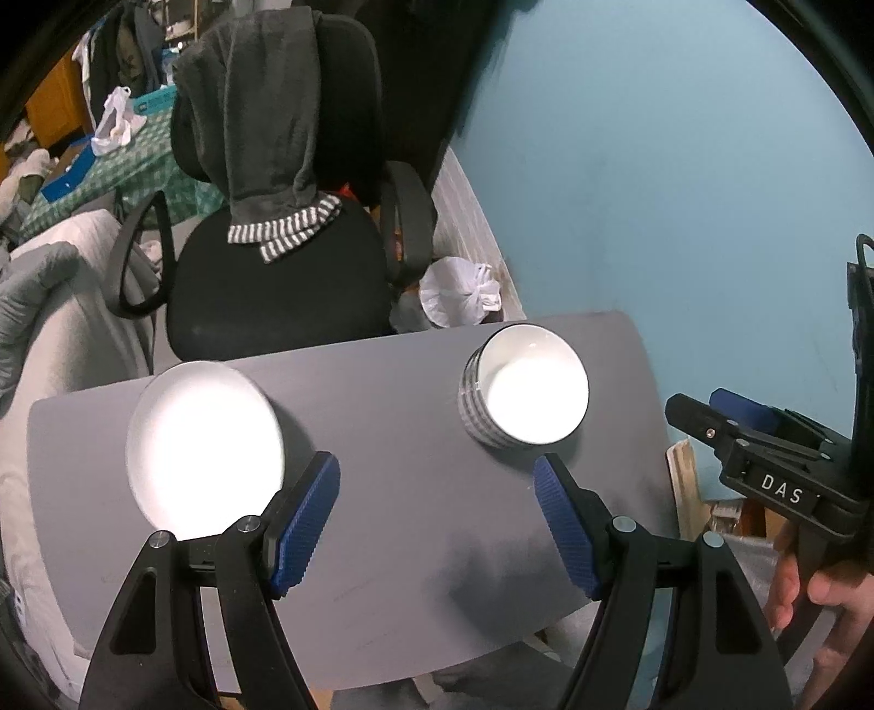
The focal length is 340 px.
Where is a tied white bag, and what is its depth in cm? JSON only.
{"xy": [459, 289], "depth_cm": 78.9}
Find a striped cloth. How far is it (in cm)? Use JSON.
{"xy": [280, 235], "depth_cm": 58.9}
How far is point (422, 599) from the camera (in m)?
0.278
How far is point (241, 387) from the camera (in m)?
0.259
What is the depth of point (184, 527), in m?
0.214
